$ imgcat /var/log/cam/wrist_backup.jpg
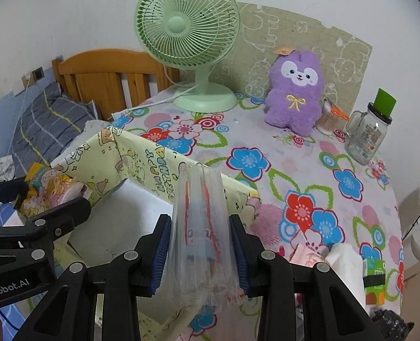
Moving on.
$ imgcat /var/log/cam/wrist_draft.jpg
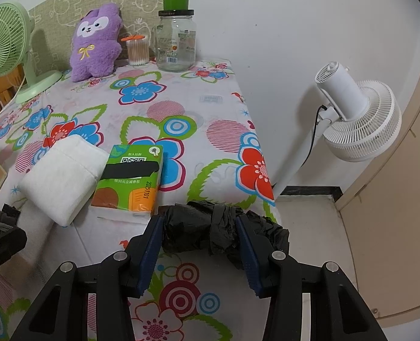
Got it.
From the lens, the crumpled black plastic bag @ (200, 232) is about 111 mm away.
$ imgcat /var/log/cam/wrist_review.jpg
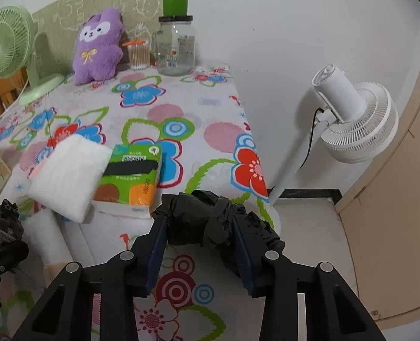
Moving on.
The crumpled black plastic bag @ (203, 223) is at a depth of 112 mm.
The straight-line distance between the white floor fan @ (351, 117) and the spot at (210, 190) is 469 mm.
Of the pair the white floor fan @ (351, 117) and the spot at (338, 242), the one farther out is the spot at (338, 242).
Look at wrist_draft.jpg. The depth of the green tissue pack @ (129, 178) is 142 mm.
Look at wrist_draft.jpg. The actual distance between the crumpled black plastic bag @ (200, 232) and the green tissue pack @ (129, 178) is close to 75 mm.
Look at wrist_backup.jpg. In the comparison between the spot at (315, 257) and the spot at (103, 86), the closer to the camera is the spot at (315, 257).
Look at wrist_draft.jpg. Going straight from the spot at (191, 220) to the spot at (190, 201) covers 23 mm.
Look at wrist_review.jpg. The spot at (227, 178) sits 194 mm from the camera.
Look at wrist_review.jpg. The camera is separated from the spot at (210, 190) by 182 mm.
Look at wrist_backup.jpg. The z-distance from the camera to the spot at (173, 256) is 95 mm.
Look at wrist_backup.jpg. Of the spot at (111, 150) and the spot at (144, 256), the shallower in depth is the spot at (144, 256).
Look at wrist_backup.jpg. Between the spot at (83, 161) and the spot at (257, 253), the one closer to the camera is the spot at (257, 253).
